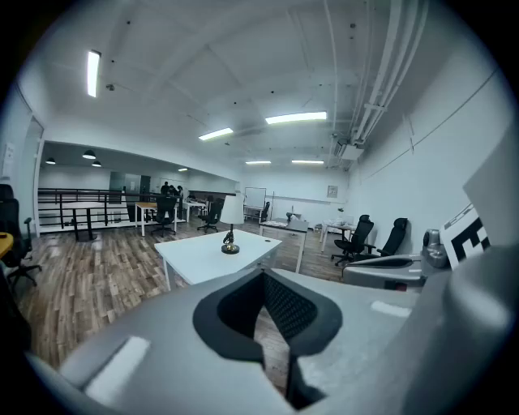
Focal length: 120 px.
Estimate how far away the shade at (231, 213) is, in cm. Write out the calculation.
Actual size: about 17.4 cm
Edge pixels: (231, 196), (232, 223)
Size in the image = sqrt((232 - 231)^2 + (223 - 196)^2) = 27 px
Depth = focal length * actual size / size in the image = 120 * 17.4 / 27 = 77.3 cm
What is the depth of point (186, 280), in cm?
45.2
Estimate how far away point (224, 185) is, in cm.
571.2
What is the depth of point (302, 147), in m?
4.05
